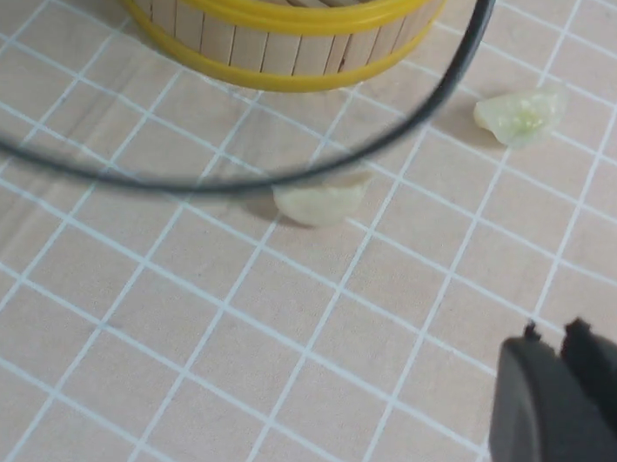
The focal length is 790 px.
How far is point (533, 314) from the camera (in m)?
0.420
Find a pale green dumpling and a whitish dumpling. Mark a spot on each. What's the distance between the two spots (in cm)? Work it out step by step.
Pale green dumpling: at (520, 117), depth ~ 45.9 cm
Whitish dumpling: at (318, 204), depth ~ 42.9 cm
Difference across the image ~ 13.0 cm
Depth difference = 45.9 - 42.9 = 3.0 cm
Distance = sqrt(difference across the image**2 + depth difference**2) = sqrt(13.0**2 + 3.0**2) = 13.3 cm
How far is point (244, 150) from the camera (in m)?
0.453
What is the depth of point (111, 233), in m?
0.424
